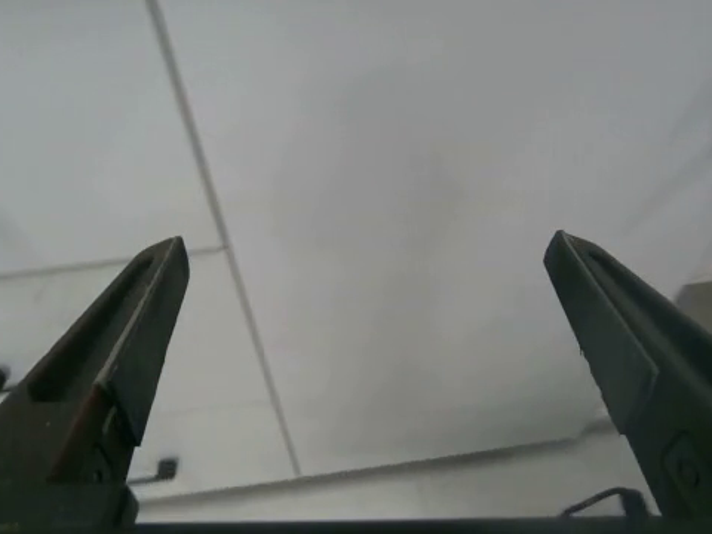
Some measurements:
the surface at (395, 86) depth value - 9.7 inches.
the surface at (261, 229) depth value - 11.9 inches.
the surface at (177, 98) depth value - 9.1 inches.
